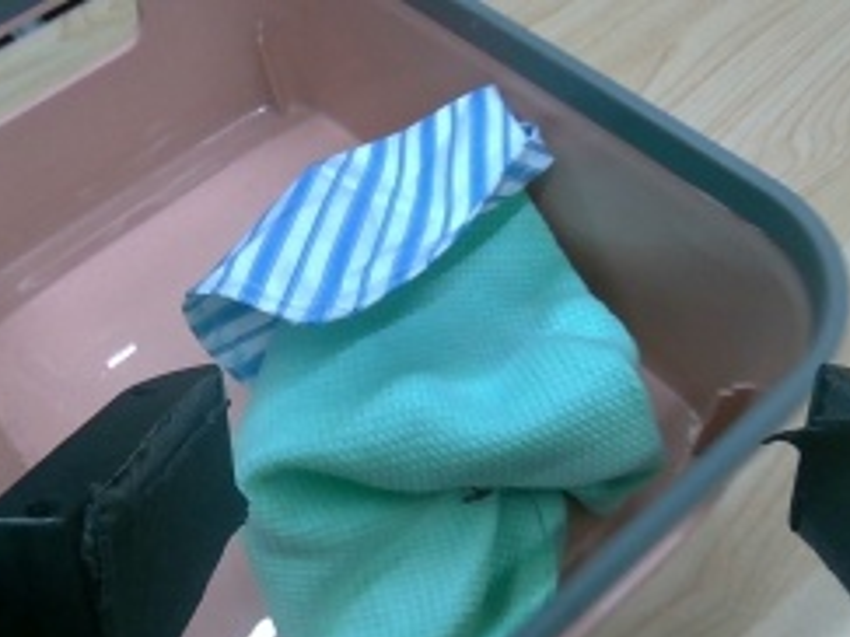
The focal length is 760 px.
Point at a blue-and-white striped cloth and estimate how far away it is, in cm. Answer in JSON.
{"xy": [376, 208], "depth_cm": 20.1}
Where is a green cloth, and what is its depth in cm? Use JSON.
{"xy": [452, 407], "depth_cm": 18.2}
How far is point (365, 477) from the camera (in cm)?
18.0
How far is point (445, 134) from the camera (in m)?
0.213
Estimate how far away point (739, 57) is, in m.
0.318
